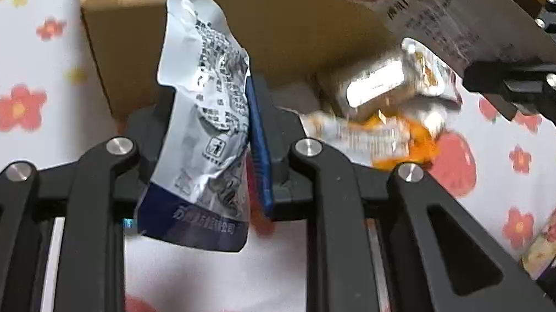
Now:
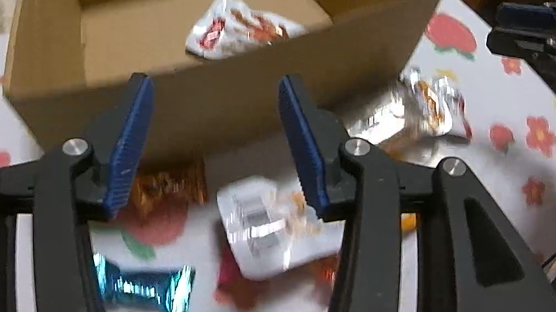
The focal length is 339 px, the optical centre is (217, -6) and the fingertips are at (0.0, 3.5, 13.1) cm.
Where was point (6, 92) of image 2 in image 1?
[82, 5]
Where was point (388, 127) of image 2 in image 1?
[388, 79]
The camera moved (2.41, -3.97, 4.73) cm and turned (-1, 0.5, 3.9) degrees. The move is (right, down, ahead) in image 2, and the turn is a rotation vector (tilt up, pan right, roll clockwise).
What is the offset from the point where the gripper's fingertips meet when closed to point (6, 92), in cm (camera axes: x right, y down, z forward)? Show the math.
In image 1: (82, 5)
Lens distortion: too large to triangulate
Depth by eye ~ 13.5 cm
Right of the camera ~ -10.2 cm
Down from the camera ~ 4.7 cm
From the fingertips = (right, down, depth) - fingertips = (-10.2, 4.7, 13.5) - (0.0, 3.5, 13.1) = (-10.2, 1.2, 0.4) cm
Between the fingers? no
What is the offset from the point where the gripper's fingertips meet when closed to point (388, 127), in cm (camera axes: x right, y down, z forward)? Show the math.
In image 1: (388, 79)
Lens distortion: too large to triangulate
Depth by eye ~ 21.5 cm
Right of the camera ~ 12.7 cm
Down from the camera ~ 10.0 cm
From the fingertips = (right, down, depth) - fingertips = (12.7, 10.0, 21.5) - (0.0, 3.5, 13.1) = (12.7, 6.5, 8.4) cm
Between the fingers? no
